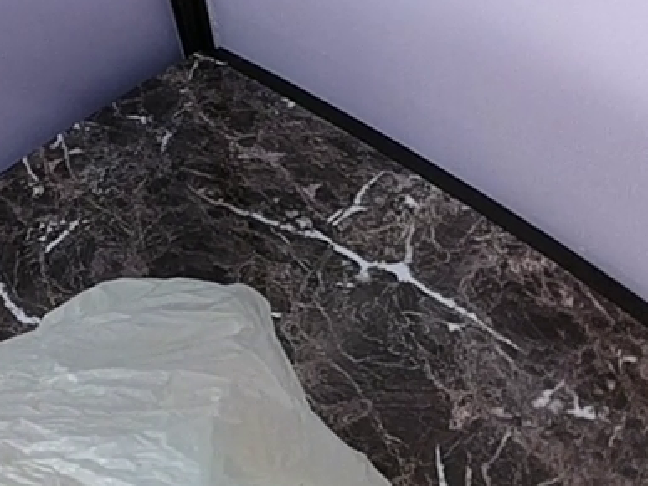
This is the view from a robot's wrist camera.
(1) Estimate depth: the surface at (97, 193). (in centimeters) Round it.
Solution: Around 47 cm.
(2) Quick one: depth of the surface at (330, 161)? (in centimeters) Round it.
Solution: Around 48 cm.
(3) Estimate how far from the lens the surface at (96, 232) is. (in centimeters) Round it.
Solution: Around 44 cm.
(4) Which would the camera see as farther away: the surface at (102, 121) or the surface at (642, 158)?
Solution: The surface at (102, 121).
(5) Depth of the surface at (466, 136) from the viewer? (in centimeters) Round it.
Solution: Around 45 cm.
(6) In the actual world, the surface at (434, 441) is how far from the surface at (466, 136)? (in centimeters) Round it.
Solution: Around 24 cm.
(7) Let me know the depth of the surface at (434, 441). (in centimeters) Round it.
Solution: Around 33 cm.
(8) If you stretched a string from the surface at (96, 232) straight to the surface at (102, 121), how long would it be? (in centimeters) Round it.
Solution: Around 15 cm.
